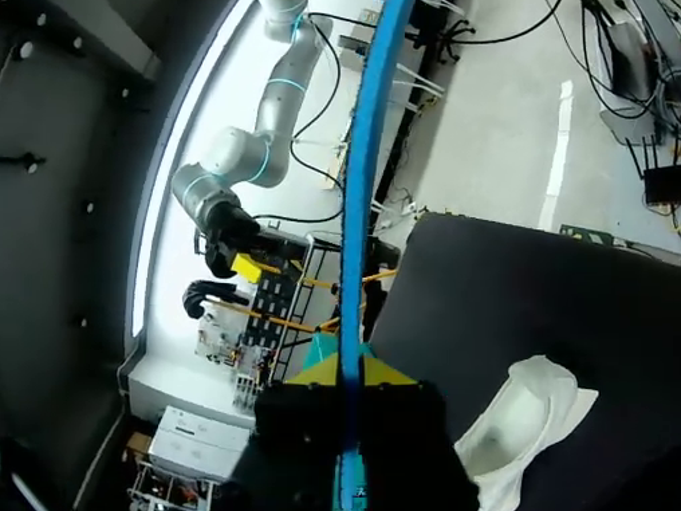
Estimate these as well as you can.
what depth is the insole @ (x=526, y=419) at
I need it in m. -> 0.212 m.
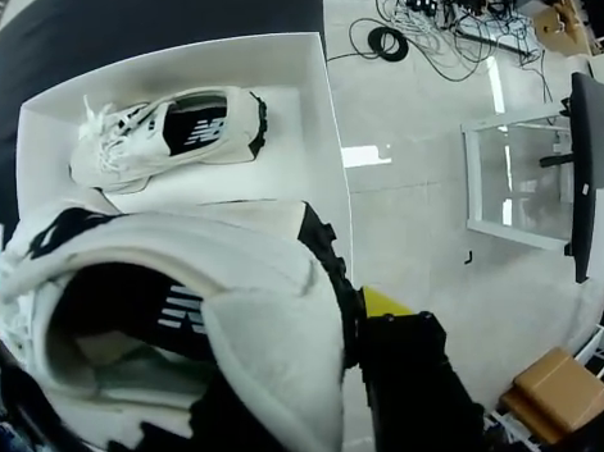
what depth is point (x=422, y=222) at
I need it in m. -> 1.199 m.
